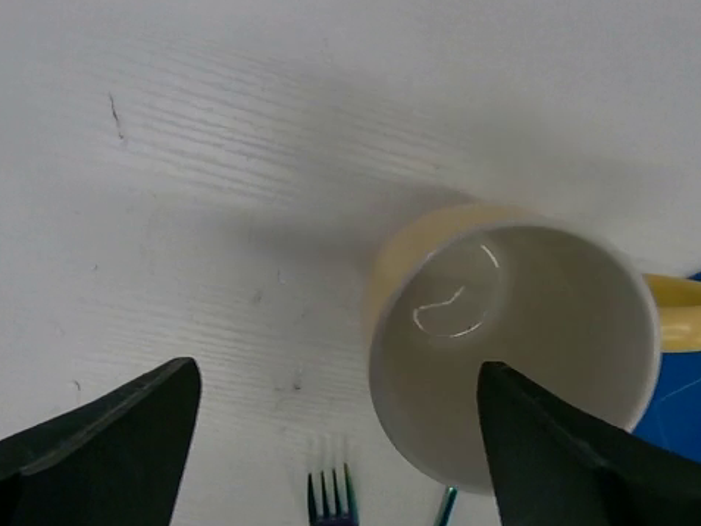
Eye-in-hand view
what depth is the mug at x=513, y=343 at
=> The camera is 23.5 centimeters from the mug at x=513, y=343.
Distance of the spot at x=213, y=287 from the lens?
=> Close to 24.8 centimeters.
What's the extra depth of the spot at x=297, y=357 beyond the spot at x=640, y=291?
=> It's 9.9 centimeters deeper.
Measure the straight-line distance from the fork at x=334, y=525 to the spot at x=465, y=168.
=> Just about 17.7 centimeters.
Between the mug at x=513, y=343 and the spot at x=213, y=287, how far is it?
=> That's roughly 12.9 centimeters.
